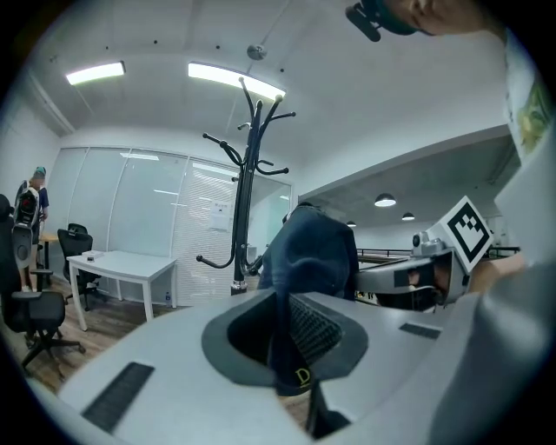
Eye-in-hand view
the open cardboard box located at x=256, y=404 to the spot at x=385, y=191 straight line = not in view
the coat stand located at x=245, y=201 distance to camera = 0.41 m
